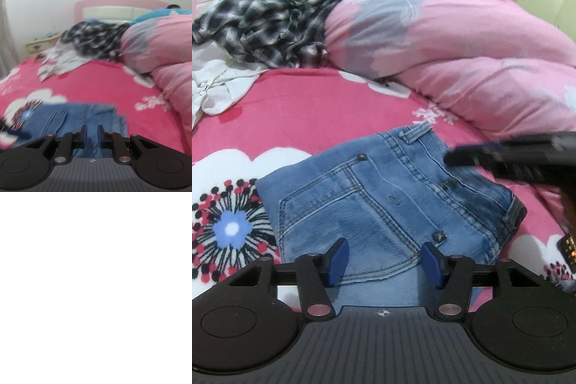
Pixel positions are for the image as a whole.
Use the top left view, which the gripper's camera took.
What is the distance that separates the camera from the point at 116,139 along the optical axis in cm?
8.3

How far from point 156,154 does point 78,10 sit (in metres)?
1.629

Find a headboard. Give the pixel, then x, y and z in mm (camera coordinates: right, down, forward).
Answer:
(108, 9), at (160, -1059, 1017)

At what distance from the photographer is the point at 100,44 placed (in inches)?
21.79

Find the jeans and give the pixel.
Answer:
(78,116)

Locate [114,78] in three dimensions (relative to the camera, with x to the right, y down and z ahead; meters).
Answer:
(0.073, -0.070, 0.418)

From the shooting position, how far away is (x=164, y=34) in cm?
23.4

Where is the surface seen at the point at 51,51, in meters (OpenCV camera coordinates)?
(-0.298, -0.301, 0.651)

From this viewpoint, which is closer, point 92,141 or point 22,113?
point 92,141

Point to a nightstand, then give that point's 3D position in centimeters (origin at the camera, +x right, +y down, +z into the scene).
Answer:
[40, 44], at (-74.3, -70.9, 122.8)

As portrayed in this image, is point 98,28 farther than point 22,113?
Yes

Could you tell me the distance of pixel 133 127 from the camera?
23.5cm

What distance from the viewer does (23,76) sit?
1.633 feet

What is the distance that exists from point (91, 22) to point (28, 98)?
1.780 feet

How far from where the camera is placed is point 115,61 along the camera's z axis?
1.744 ft

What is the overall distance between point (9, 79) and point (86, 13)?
1.226 m

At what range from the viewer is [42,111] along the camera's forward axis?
0.790 feet

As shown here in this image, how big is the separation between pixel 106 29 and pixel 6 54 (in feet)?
4.579

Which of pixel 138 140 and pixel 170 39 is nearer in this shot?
pixel 138 140

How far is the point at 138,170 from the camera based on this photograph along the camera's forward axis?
0.044 metres
